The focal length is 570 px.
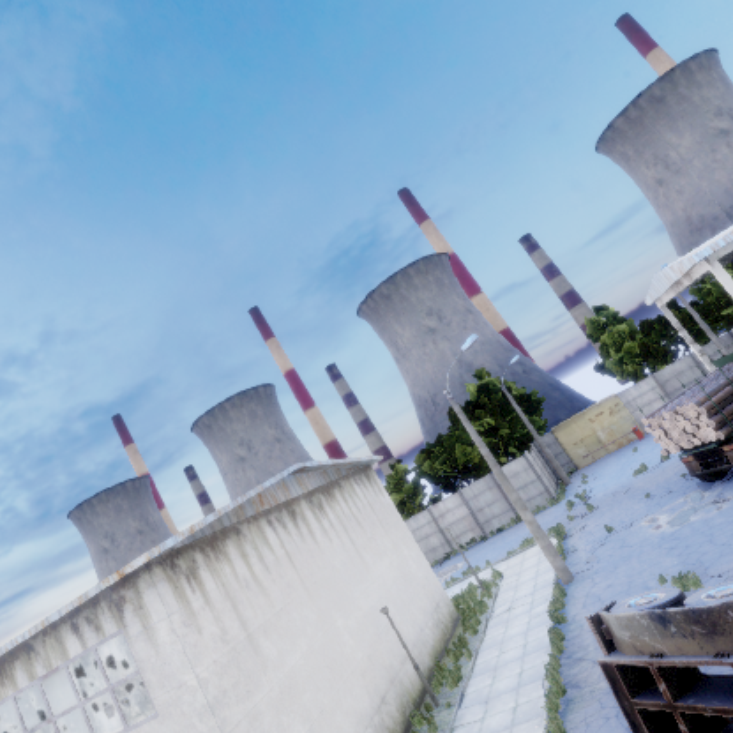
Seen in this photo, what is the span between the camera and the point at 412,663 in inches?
743

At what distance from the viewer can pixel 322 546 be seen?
1975 centimetres

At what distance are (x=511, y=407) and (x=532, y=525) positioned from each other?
2589 centimetres

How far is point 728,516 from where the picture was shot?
69.3 ft

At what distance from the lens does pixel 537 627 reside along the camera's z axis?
20539 millimetres

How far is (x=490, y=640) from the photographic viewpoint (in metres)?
21.9

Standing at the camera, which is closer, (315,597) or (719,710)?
(719,710)

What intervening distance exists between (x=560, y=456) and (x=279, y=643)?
38.9 meters

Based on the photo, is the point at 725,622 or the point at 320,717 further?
the point at 320,717

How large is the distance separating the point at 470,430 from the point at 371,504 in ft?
18.0

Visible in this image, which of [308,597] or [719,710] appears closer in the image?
[719,710]

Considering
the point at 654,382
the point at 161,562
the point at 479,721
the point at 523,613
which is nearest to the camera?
the point at 161,562

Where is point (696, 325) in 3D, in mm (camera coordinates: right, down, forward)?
(25775, -3105, 47641)

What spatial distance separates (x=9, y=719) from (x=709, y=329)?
186 feet

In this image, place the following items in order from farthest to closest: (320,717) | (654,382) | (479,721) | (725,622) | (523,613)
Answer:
(654,382), (523,613), (479,721), (320,717), (725,622)

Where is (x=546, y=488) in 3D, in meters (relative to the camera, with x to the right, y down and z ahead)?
(12.42, 8.69, 41.42)

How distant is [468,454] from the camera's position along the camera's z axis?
4557 centimetres

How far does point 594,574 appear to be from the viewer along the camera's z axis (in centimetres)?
2266

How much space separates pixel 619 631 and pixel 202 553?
9548mm

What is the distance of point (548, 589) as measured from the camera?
78.6 ft

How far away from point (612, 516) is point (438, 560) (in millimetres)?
17472

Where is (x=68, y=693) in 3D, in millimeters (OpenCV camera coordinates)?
(-18828, 20610, 33876)

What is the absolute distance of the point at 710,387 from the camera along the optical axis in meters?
25.0
